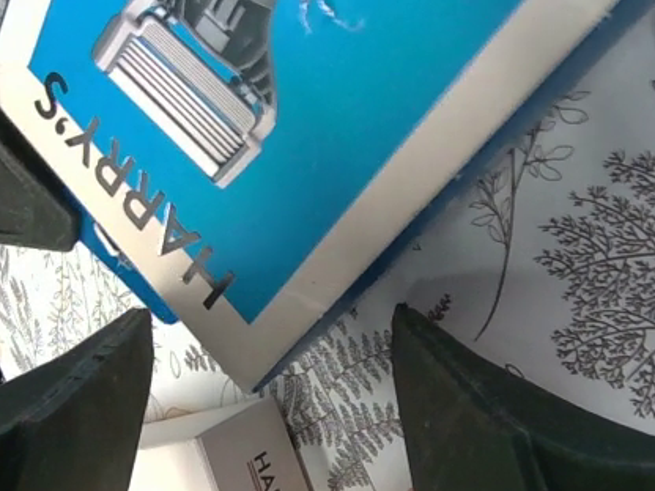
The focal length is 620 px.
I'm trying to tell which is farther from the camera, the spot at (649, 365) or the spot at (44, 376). spot at (649, 365)
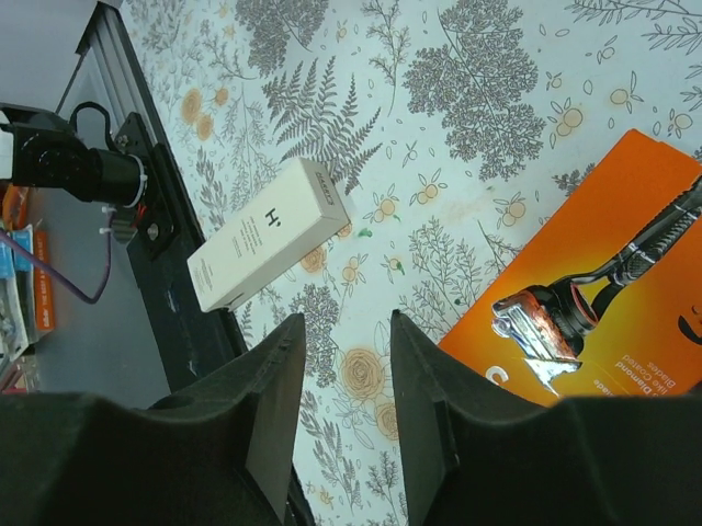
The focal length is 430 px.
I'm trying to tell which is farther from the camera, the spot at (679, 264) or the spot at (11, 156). spot at (11, 156)
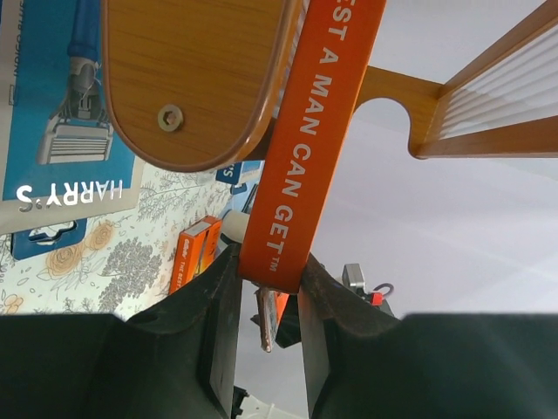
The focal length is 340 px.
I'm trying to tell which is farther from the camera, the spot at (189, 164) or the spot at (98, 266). spot at (98, 266)
